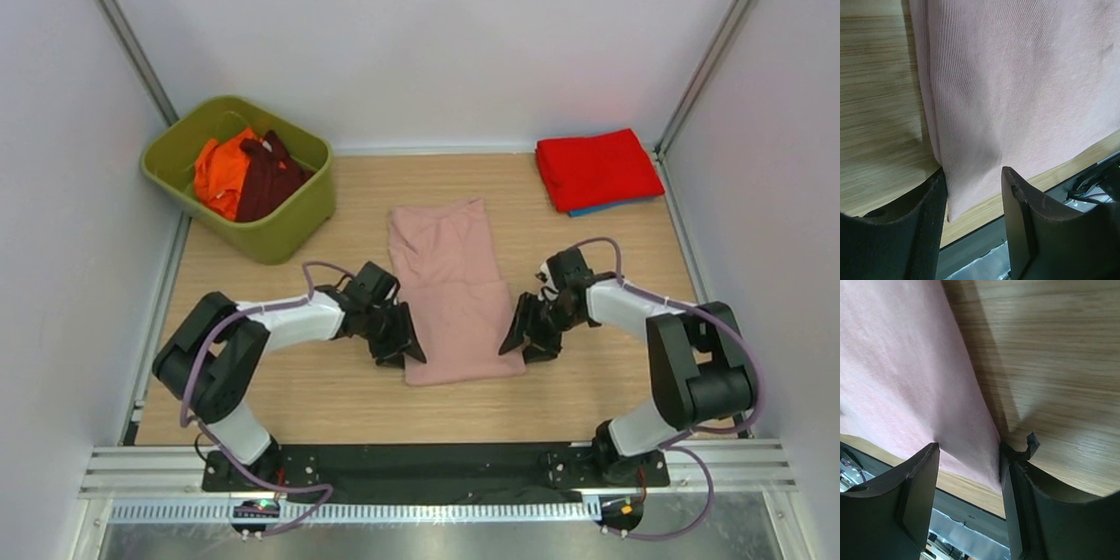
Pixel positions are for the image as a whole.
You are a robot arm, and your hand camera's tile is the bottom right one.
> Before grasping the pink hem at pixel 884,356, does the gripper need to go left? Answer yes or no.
Yes
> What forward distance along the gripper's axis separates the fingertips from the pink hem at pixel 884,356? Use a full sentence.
The forward distance from the fingertips along the approach axis to the pink hem at pixel 884,356 is 2 centimetres.
